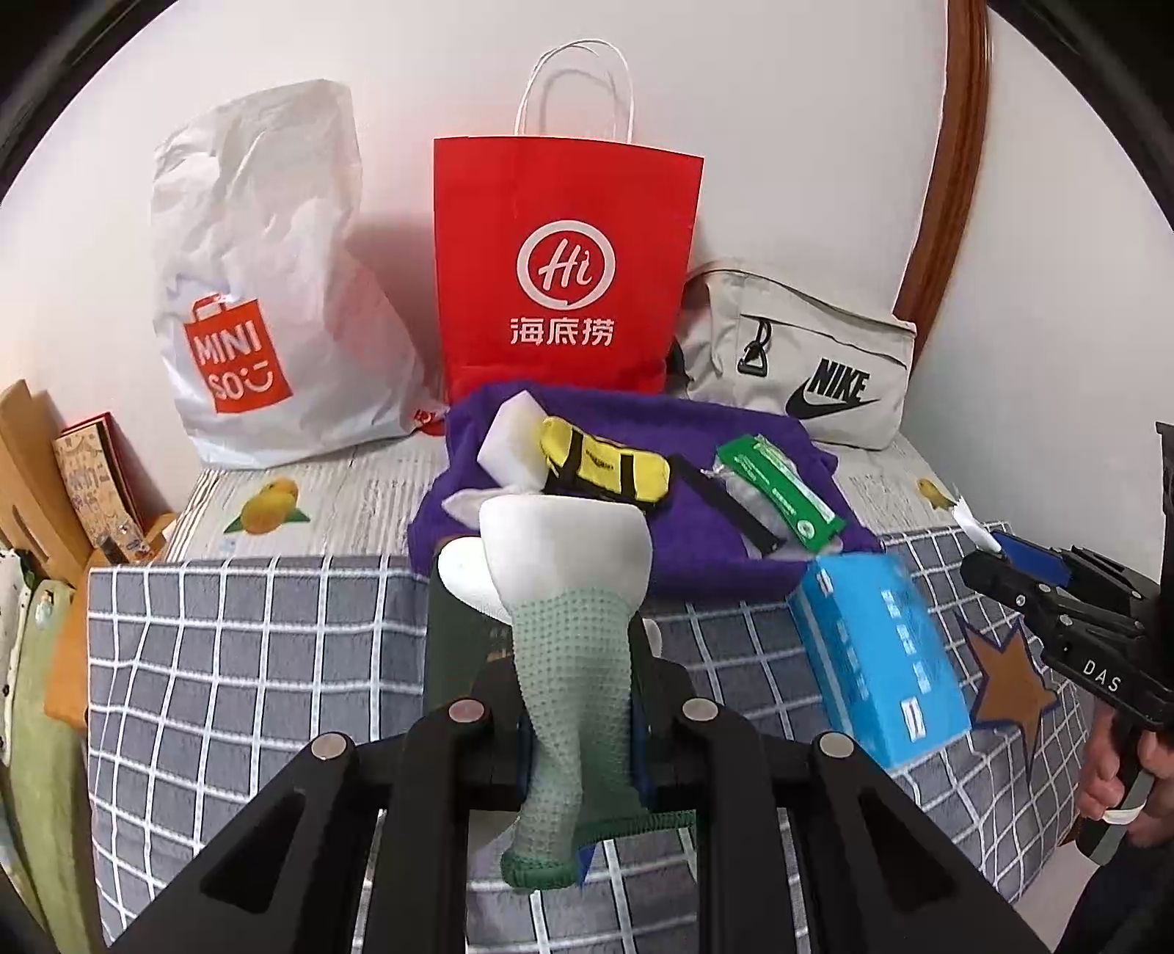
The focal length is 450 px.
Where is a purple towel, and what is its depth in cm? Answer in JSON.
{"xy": [682, 558], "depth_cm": 28.8}
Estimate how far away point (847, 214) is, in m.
0.45
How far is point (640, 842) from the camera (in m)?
0.19
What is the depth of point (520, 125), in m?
0.34
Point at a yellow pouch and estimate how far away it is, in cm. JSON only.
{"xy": [593, 465], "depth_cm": 33.9}
